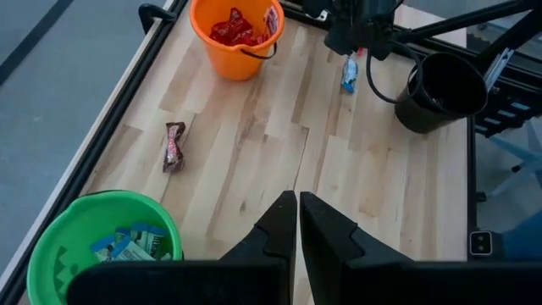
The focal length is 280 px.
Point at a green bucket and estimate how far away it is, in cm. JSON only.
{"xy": [104, 211], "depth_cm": 37.4}
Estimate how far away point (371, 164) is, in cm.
56.8
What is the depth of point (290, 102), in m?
0.592
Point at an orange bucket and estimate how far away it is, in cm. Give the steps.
Location: (235, 60)
Edge pixels: (202, 40), (277, 40)
Span in pixels = 277 − 202 = 75 px
True span ≈ 12.7 cm
Depth = focal length × true span / span in pixels = 280 × 12.7 / 75 = 47.4 cm
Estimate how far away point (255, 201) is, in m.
0.508
